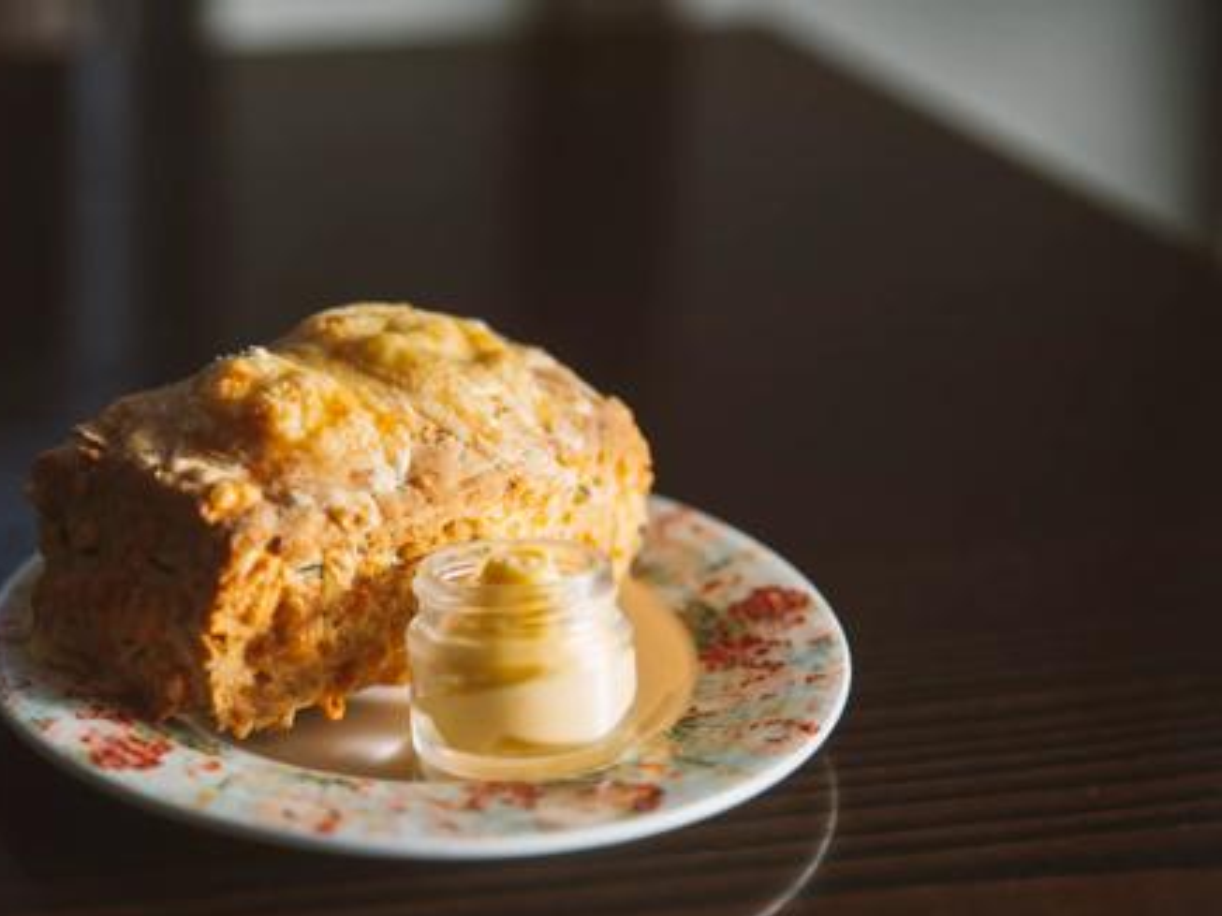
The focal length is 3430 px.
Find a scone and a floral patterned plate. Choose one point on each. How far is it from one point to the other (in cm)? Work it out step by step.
Scone: pixel (310, 507), depth ~ 68.7 cm
Floral patterned plate: pixel (478, 819), depth ~ 64.7 cm
Difference across the image ~ 6.7 cm
Depth difference = 68.7 - 64.7 = 4.0 cm
Distance = sqrt(difference across the image**2 + depth difference**2) = sqrt(6.7**2 + 4.0**2) = 7.8 cm
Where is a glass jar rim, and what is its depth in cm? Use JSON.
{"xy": [470, 557], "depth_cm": 69.1}
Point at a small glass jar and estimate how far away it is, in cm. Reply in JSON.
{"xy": [518, 661], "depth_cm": 67.8}
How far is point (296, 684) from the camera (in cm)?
69.5
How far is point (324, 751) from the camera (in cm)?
70.1
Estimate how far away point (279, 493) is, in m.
0.687
